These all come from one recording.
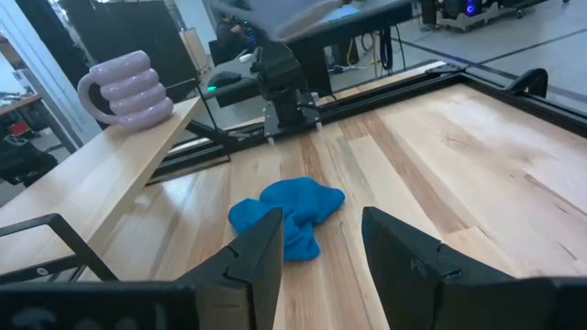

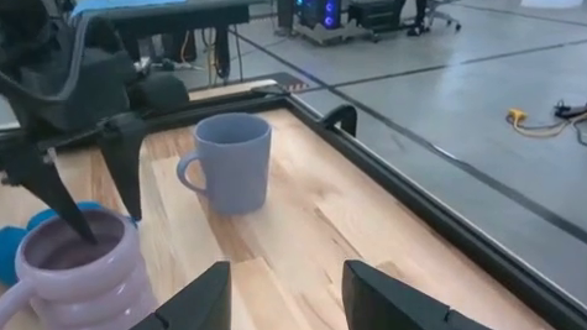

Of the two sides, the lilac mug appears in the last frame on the left.
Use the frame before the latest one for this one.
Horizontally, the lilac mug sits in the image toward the left.
